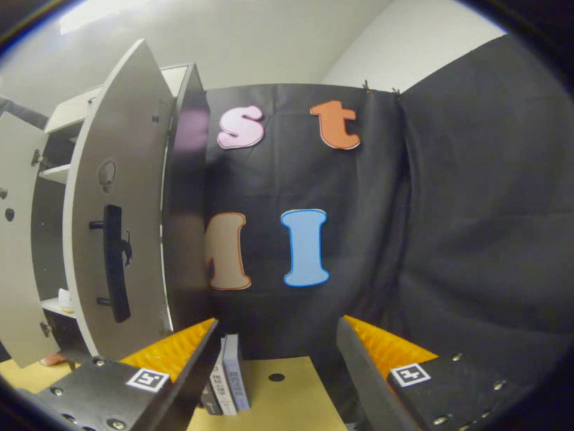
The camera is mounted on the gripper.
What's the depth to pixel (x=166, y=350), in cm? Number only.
8.6
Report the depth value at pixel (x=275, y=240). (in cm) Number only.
79.0
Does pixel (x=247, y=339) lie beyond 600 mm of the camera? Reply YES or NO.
YES
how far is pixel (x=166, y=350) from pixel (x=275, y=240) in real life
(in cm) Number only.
70.5
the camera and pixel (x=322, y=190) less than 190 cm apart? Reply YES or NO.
YES
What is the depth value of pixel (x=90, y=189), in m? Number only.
0.178
